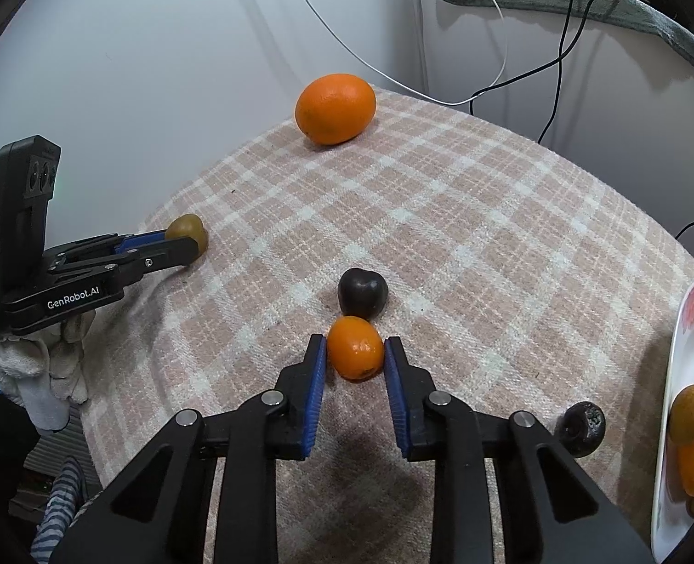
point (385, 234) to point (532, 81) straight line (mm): 334
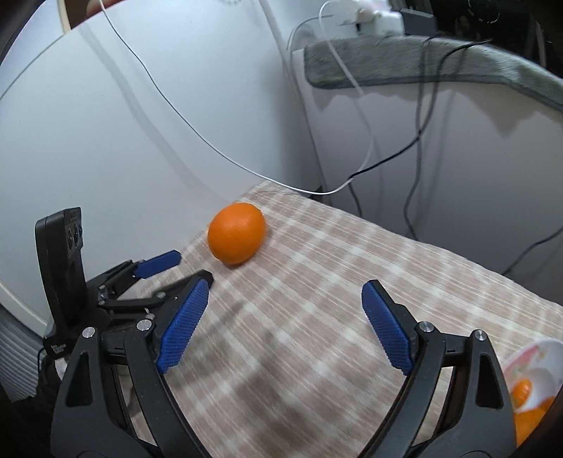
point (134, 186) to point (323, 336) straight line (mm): 283
